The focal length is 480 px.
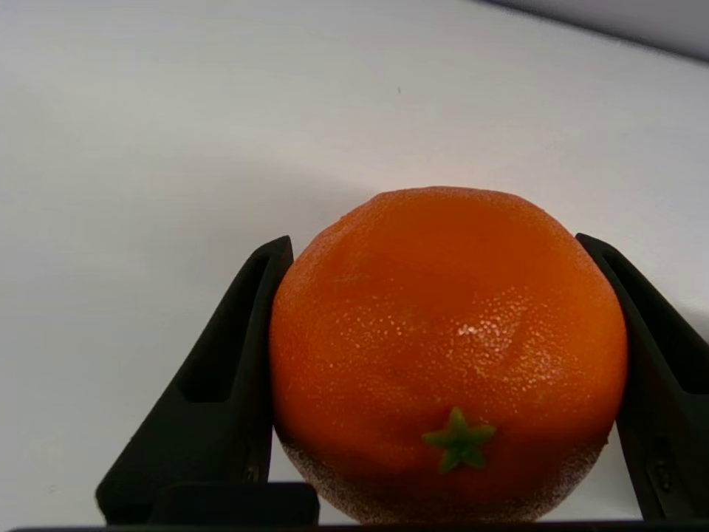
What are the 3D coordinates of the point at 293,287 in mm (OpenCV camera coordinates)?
(-11, 4, 87)

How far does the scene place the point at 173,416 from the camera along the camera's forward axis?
0.247 ft

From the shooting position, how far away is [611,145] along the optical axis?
0.477 ft

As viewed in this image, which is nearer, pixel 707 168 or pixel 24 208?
pixel 707 168

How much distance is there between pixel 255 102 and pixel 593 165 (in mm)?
113

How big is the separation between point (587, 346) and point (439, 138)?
0.325 feet

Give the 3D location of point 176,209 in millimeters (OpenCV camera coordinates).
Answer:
(-59, -19, 167)

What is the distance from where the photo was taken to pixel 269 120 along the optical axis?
163 mm

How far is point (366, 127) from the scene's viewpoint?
15.8 cm

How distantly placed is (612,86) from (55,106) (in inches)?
7.42

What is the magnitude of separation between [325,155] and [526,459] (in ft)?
0.384

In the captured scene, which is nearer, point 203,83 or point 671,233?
point 671,233

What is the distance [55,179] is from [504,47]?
15.9cm

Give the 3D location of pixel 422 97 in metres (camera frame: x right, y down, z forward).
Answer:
(0.023, -0.055, 0.156)

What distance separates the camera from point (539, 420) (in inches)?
2.68

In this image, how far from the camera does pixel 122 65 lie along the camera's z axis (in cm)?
17.3

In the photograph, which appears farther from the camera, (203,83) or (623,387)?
(203,83)

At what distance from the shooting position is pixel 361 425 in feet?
0.237

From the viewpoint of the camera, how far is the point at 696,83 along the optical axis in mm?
142

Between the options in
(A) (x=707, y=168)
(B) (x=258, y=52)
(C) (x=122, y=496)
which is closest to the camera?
(C) (x=122, y=496)

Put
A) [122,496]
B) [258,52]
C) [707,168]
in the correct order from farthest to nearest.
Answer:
[258,52], [707,168], [122,496]

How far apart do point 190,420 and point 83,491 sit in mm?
125

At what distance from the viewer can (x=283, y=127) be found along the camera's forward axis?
16.2 centimetres
